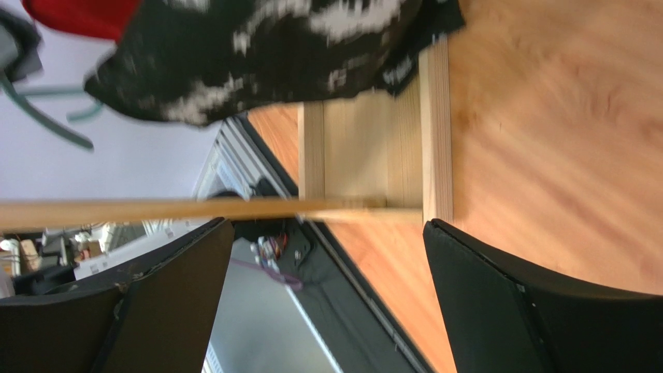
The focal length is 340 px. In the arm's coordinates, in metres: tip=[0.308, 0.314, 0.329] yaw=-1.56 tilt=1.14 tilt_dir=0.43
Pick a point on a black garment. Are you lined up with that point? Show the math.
Black garment: at (213, 60)
Spot straight below the gripper: (510, 218)
Gap right in the picture ≈ -0.126 m
Gap up in the picture ≈ 0.122 m
Picture right, in the arm's axes = (cos(yaw), sin(yaw)) = (cos(-1.56), sin(-1.56)) = (0.011, -1.000)
Picture up, in the arm's axes = (-sin(yaw), cos(yaw)) = (1.000, 0.011)
Move = gap right × picture right + gap up × picture up = -0.126 × (0.011, -1.000) + 0.122 × (1.000, 0.011) = (0.121, 0.127) m
Goal = tip + move = (0.308, 0.314) + (0.121, 0.127) = (0.429, 0.441) m
Length of the move = √(0.121² + 0.127²) = 0.175 m
Lined up (within 0.02 m)? 0.175 ≥ 0.02, so no
